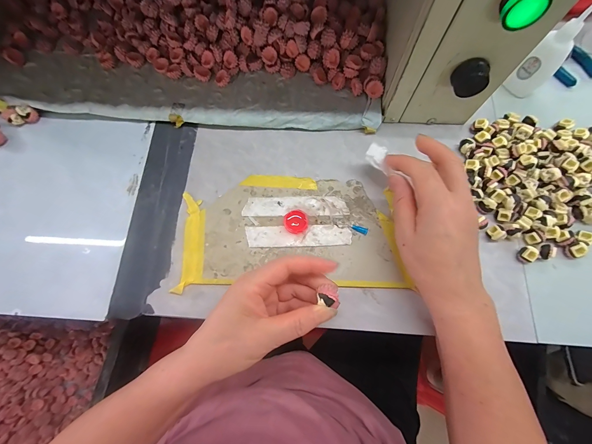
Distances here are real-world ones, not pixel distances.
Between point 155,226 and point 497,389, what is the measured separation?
35.8 cm

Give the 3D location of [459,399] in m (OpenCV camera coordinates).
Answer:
(0.142, 0.154, 0.225)

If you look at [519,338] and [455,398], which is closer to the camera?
[455,398]

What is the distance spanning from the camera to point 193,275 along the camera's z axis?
28.2 cm

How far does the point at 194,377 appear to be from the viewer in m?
0.203

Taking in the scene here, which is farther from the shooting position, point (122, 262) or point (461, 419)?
point (122, 262)

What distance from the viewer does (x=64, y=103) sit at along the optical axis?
0.338 metres

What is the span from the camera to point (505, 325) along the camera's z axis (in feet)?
0.852

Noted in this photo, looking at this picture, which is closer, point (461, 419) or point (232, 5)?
point (461, 419)

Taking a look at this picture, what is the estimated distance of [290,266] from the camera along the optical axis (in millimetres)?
222

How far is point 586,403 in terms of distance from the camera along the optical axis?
462 mm

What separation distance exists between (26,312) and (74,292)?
51mm

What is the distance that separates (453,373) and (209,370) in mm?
205

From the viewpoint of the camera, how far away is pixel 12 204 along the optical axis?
0.326 metres

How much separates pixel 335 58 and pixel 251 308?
0.303 meters

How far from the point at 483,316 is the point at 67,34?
615mm

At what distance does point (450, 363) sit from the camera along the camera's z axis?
225mm

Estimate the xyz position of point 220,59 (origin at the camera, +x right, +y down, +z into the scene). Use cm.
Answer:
(-9.7, -20.8, 33.4)

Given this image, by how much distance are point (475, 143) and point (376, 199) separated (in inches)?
5.27

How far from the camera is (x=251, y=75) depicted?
350 millimetres

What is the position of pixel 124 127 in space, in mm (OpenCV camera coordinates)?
(-223, -122, 338)

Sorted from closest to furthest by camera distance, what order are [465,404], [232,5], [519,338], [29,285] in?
1. [465,404]
2. [519,338]
3. [29,285]
4. [232,5]

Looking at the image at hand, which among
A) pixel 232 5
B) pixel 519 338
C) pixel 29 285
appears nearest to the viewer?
pixel 519 338
